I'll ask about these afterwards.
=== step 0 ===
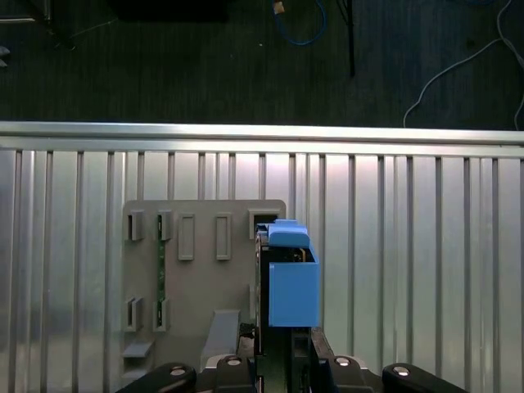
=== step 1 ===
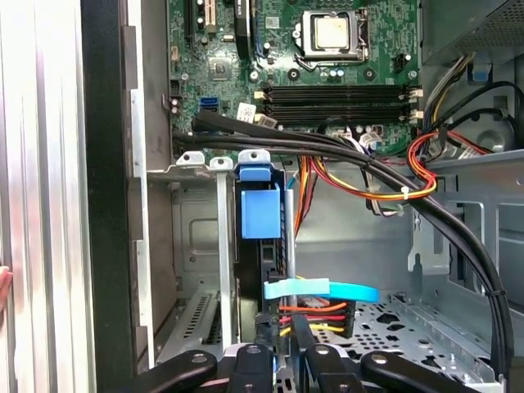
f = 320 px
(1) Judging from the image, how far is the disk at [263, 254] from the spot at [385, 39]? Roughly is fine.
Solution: 26cm
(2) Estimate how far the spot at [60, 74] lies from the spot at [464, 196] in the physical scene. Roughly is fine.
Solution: 39cm
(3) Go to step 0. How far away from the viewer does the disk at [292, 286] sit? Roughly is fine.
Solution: 12cm
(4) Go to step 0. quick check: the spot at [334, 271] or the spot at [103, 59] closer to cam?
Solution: the spot at [334, 271]
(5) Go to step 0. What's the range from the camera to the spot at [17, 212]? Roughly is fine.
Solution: 41cm
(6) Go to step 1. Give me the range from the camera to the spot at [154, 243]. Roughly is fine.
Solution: 25cm
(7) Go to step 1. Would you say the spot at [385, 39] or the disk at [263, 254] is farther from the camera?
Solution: the spot at [385, 39]
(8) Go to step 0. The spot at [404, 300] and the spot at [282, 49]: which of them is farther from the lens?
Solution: the spot at [282, 49]
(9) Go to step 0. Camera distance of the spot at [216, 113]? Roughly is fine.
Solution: 122cm
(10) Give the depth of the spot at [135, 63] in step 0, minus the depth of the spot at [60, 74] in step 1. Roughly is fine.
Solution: 90cm
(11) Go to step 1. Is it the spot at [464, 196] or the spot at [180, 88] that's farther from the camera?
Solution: the spot at [180, 88]
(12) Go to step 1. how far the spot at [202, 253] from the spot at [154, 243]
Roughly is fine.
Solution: 8cm
